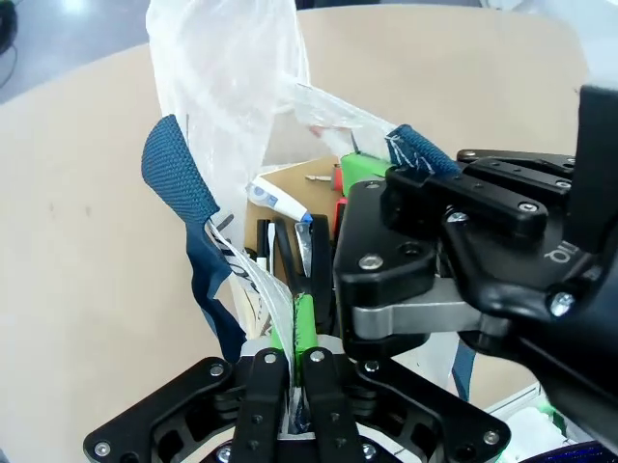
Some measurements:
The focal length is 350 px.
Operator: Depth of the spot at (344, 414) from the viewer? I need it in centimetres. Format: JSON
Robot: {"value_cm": 8}
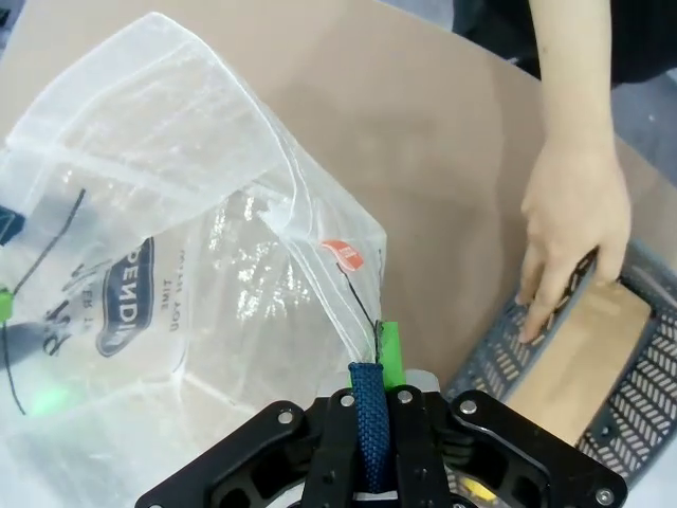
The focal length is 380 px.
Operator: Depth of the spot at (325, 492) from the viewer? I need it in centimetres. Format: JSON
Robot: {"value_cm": 7}
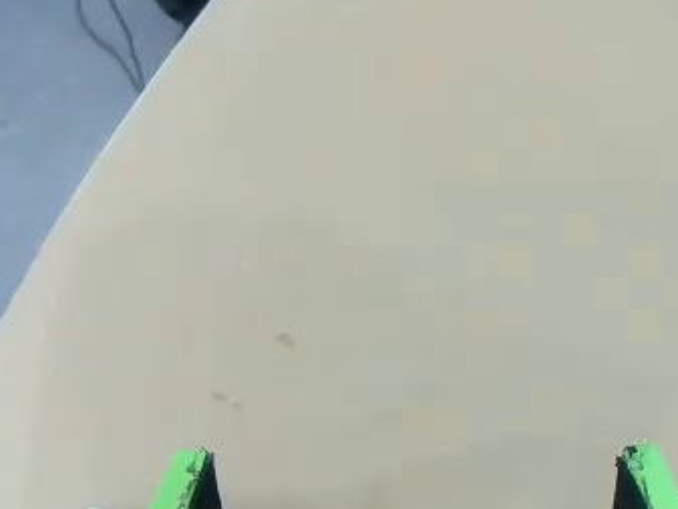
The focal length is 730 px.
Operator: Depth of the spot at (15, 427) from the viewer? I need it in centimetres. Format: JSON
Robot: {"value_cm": 48}
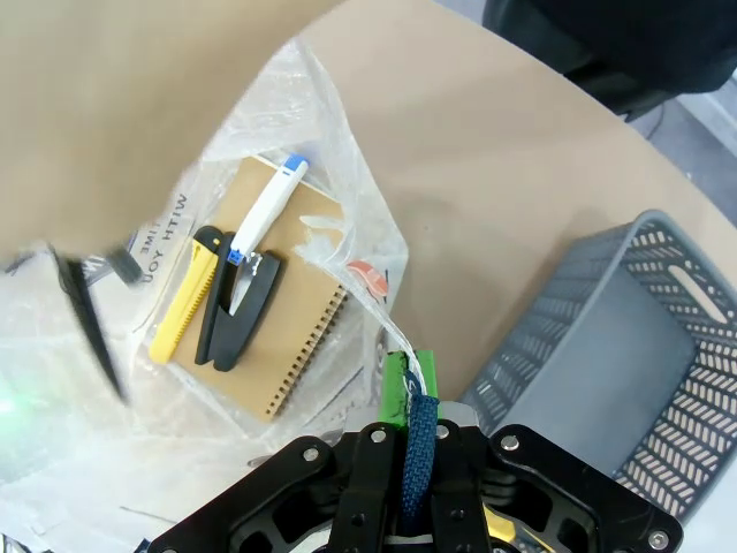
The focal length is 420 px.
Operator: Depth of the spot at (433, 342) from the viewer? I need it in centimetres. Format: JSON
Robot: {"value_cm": 38}
